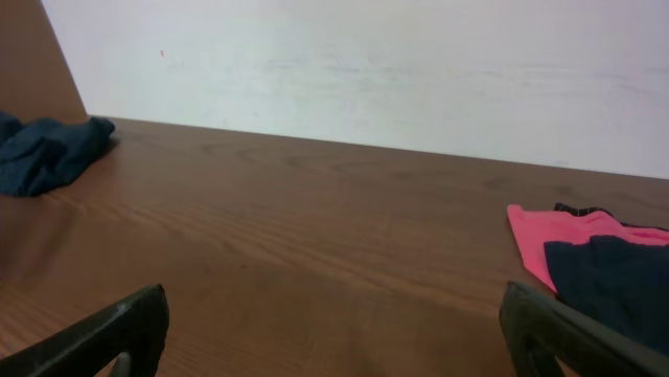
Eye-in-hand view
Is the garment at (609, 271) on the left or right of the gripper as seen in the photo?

Right

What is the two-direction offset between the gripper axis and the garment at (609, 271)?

Right 10 in, down 5 in

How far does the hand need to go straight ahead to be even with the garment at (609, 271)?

About 7 in

